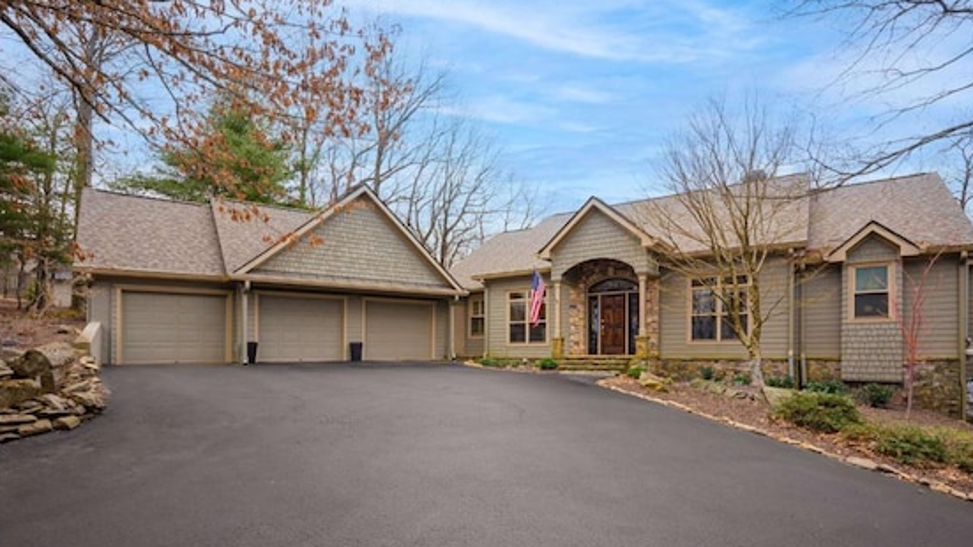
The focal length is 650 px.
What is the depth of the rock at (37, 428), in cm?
694.1
